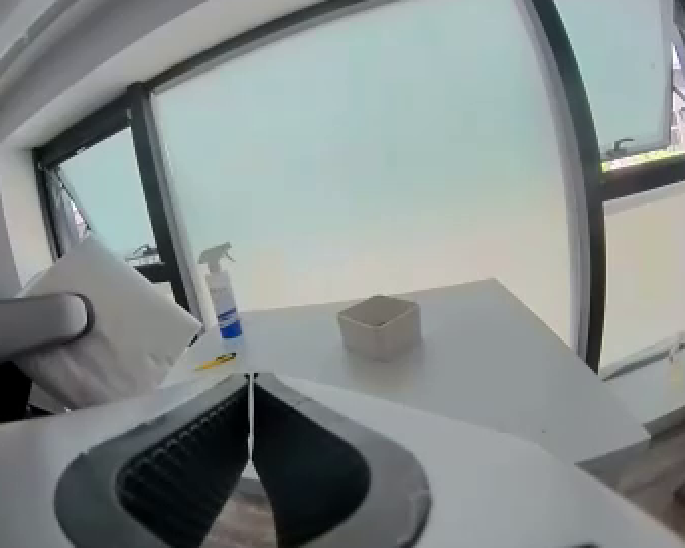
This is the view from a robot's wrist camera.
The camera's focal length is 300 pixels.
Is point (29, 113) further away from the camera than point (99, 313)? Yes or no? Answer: Yes
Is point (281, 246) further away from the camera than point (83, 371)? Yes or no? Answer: Yes
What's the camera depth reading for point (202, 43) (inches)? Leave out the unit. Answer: 34.9
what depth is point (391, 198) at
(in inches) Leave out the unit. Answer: 44.0
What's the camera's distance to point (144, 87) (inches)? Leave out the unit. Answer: 39.0
